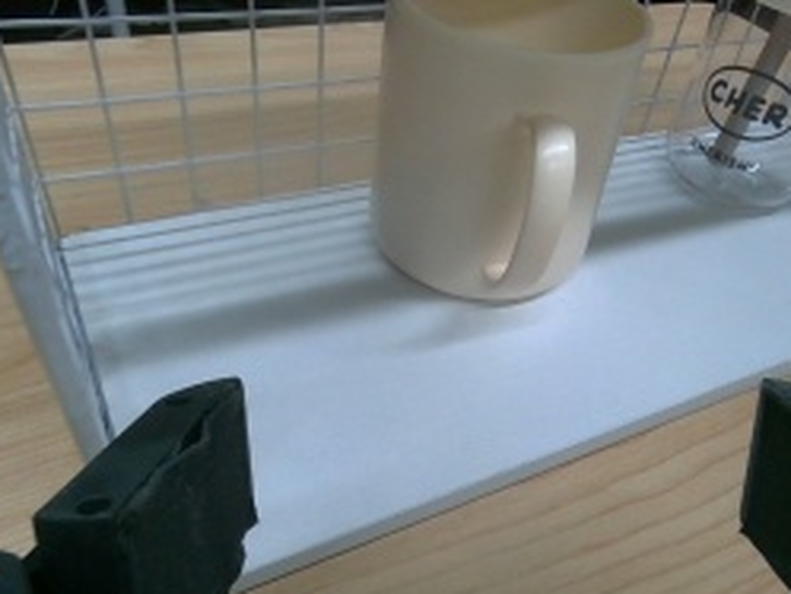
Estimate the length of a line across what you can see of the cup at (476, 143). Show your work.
Real size ≈ 7.4 cm
Edges: (379, 136), (611, 155)
Size in the image = √((611 - 379)² + (155 - 136)²) = 233 px
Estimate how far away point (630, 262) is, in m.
0.28
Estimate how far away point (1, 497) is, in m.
0.19
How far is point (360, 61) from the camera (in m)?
0.41
